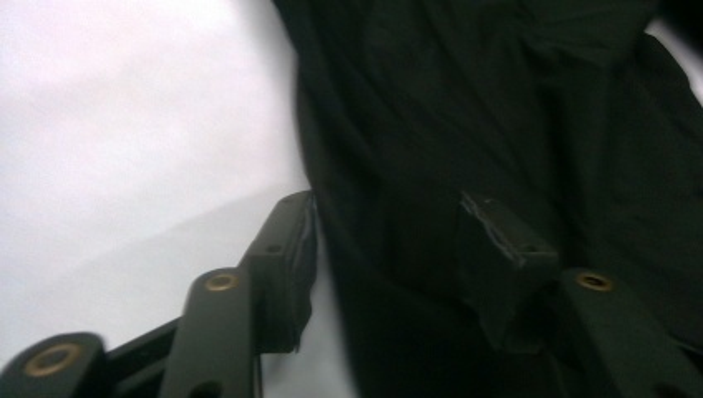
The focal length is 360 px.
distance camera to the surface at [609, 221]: 123 millimetres
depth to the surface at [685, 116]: 158 millimetres
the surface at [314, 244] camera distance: 91 millimetres
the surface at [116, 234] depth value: 101 millimetres
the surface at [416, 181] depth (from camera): 106 millimetres
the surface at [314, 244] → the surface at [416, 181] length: 36 millimetres
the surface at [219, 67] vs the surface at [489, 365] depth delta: 32 millimetres
